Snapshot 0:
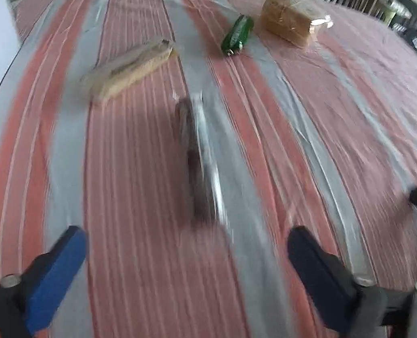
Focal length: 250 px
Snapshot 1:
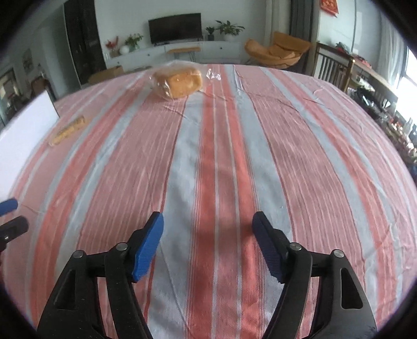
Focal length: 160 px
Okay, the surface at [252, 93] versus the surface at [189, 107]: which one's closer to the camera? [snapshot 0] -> surface at [189, 107]
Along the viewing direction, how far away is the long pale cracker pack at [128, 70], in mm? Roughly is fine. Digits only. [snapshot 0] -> 187
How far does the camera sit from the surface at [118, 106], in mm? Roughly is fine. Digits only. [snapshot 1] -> 267
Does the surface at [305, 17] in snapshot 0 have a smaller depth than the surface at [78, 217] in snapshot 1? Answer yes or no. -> no
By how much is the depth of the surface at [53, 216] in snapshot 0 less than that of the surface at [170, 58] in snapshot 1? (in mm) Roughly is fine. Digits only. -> 1984
